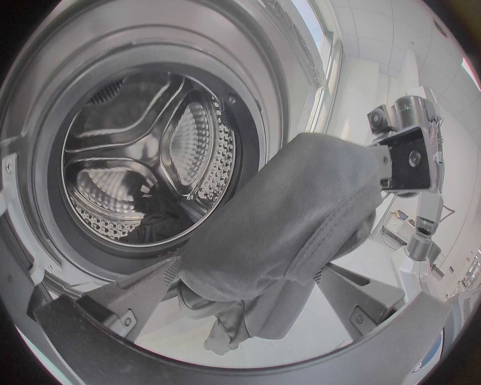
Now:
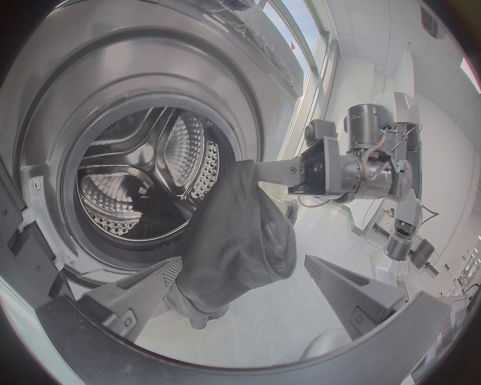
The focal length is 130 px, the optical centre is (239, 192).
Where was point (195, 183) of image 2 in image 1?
[203, 182]
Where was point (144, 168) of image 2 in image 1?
[148, 164]
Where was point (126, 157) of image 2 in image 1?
[127, 149]
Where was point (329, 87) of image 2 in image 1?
[335, 88]
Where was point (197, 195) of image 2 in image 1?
[205, 195]
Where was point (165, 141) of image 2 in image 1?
[171, 133]
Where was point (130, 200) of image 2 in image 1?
[131, 199]
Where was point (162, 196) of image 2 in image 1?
[167, 196]
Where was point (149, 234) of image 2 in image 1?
[152, 238]
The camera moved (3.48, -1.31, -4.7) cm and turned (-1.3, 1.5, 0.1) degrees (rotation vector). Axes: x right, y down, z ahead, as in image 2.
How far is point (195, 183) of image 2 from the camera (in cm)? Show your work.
In image 1: (203, 182)
Lens distortion: small
Without the rotation = (203, 182) rotated by (1.3, -1.5, -0.1) degrees = (199, 179)
Shift in x = 199 - 195 = 4 px, too small to triangulate
Depth ≈ 56.1 cm
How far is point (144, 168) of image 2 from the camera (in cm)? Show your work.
In image 1: (148, 164)
Lens distortion: too large to triangulate
Depth ≈ 36.7 cm
